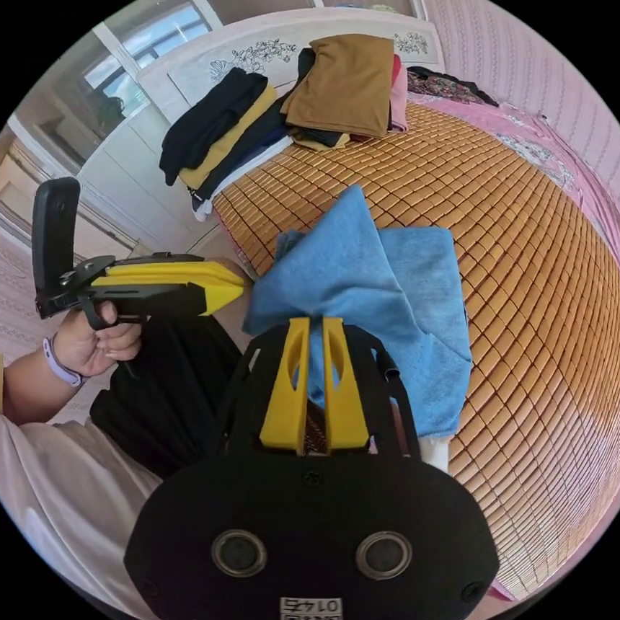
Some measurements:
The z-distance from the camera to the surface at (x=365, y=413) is 6cm.
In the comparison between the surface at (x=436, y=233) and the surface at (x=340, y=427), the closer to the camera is the surface at (x=340, y=427).
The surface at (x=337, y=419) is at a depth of 6cm.
